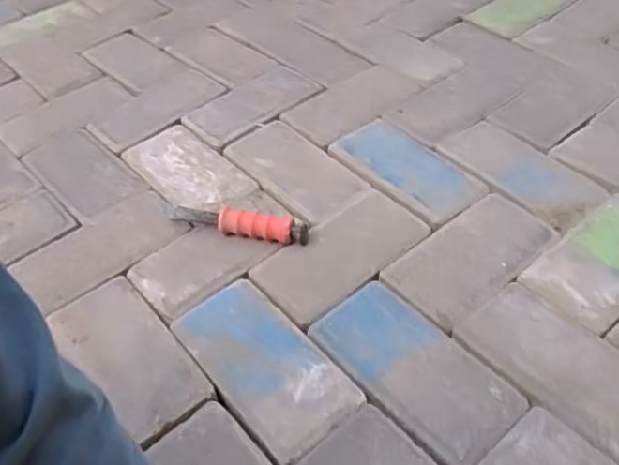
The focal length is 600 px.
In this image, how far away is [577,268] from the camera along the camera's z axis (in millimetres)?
665

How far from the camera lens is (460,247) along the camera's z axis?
0.693 m

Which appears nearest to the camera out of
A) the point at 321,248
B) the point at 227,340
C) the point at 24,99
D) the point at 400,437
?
the point at 400,437

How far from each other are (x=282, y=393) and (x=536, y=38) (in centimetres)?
82.1

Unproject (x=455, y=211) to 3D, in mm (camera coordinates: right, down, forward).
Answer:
(180, -26, 738)

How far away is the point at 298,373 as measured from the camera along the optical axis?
1.945ft

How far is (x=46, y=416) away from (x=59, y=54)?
948 millimetres

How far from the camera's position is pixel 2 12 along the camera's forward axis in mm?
1245

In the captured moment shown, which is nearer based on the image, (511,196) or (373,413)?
(373,413)

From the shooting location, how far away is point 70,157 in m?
0.880

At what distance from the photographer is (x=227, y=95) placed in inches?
37.04

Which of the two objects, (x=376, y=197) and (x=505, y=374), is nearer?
(x=505, y=374)

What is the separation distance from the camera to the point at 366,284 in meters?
0.665

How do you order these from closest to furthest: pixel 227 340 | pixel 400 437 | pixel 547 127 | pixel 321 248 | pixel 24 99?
pixel 400 437 → pixel 227 340 → pixel 321 248 → pixel 547 127 → pixel 24 99

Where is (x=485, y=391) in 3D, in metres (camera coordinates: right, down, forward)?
(0.167, 0.151, 0.570)

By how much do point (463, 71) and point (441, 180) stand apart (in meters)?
0.281

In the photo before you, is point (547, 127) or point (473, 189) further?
point (547, 127)

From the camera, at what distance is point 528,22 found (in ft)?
3.616

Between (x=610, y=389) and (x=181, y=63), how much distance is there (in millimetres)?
810

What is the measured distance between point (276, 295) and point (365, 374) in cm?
13.5

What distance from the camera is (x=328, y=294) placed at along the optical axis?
0.654 m

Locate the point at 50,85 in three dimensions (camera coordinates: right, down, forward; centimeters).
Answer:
(-43.6, -24.7, 100.7)

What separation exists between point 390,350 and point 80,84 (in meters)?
0.720
